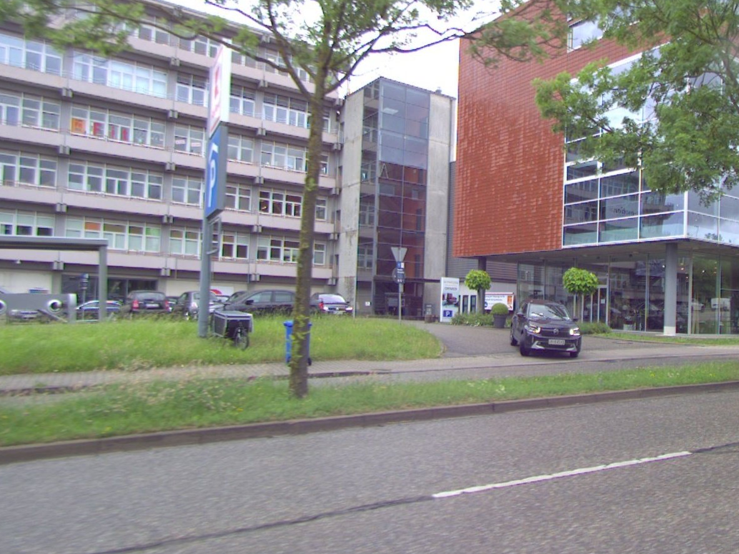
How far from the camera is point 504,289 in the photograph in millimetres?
50228

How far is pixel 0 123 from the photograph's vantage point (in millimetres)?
49384

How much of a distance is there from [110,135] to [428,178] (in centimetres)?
2669

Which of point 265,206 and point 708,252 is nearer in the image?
point 708,252

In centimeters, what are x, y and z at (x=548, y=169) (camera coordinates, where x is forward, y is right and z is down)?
(3149, 944, -546)

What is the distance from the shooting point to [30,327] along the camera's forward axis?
658 inches

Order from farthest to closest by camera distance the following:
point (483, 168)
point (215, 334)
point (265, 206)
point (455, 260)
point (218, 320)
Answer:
1. point (265, 206)
2. point (455, 260)
3. point (483, 168)
4. point (215, 334)
5. point (218, 320)

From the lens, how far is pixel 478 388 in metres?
9.32

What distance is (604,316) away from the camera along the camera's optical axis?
3217 cm

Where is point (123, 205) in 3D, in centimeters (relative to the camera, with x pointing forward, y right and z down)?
(5299, -1941, -549)

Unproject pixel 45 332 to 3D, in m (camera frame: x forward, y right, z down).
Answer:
(16.58, -7.90, 1.33)

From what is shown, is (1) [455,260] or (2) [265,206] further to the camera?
(2) [265,206]

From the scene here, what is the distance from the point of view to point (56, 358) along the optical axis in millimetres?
14500

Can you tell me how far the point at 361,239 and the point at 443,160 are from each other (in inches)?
464

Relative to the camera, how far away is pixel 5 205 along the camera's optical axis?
5045 cm

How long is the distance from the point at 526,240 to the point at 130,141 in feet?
120

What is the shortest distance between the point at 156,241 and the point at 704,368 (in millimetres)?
50310

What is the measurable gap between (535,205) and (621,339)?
12134mm

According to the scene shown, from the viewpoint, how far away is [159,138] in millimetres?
55583

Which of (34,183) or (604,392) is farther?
(34,183)

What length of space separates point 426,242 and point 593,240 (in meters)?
30.1

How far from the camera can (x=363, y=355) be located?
1693 centimetres

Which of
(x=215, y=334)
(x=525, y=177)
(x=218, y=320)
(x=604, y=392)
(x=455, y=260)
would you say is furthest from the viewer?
(x=455, y=260)
